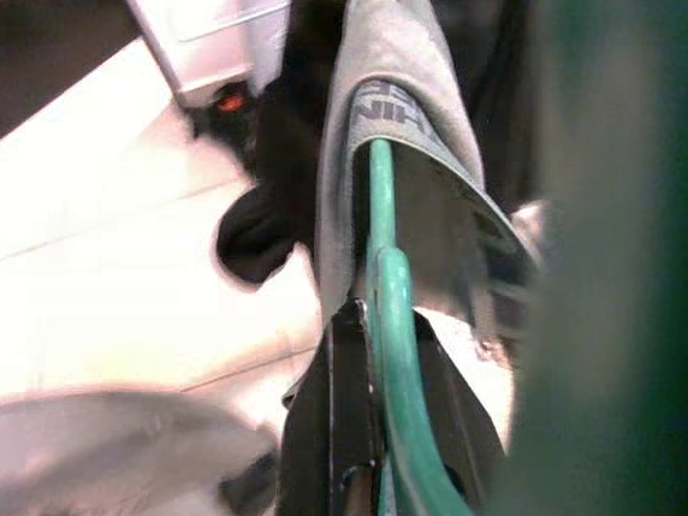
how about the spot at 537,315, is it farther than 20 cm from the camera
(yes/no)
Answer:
No
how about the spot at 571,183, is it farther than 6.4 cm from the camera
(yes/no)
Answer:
Yes
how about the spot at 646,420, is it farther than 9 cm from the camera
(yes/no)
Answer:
No
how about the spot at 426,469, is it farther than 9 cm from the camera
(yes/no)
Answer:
No
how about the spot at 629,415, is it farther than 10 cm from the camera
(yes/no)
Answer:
No
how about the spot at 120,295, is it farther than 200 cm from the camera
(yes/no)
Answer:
No
